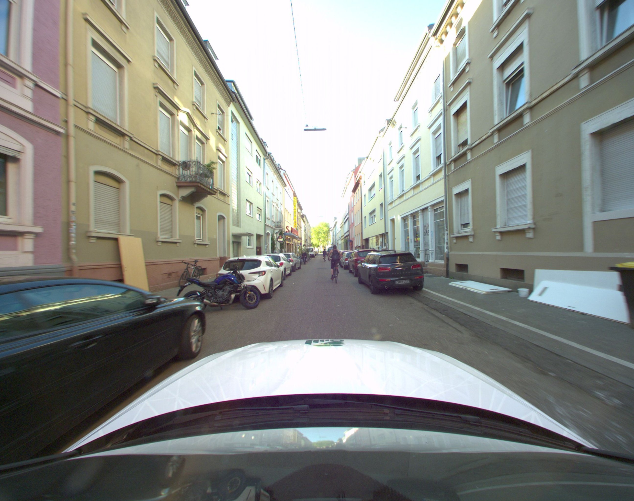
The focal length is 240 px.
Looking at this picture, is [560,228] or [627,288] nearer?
[627,288]

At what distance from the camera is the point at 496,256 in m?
7.71

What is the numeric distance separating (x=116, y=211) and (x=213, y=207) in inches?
252

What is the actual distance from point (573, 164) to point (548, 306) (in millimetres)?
3241

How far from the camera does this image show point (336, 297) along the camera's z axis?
7.69 m

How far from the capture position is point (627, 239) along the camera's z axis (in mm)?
4460

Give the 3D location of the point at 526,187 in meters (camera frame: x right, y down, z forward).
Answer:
(5.69, -1.68, 6.57)

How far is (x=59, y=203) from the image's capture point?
5596 mm

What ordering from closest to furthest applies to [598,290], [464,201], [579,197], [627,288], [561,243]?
[627,288], [598,290], [579,197], [561,243], [464,201]

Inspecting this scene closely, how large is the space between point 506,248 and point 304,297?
653 centimetres

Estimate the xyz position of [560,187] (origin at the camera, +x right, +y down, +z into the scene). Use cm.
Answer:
(573, -145, 569)

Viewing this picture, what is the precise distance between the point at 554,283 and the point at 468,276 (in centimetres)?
358

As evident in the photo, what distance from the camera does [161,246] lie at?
908cm

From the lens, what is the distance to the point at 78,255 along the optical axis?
5.98 m

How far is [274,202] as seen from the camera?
30755 millimetres

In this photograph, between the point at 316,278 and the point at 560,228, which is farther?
the point at 316,278

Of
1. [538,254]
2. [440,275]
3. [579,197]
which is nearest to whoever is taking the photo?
[579,197]

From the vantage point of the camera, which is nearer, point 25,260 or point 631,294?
point 631,294

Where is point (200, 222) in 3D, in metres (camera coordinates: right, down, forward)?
(-6.39, -1.39, 12.54)

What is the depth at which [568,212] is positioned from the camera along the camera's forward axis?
552cm

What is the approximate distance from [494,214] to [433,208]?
4.85m

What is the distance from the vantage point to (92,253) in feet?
20.9

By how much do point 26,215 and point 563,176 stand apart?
11983 millimetres
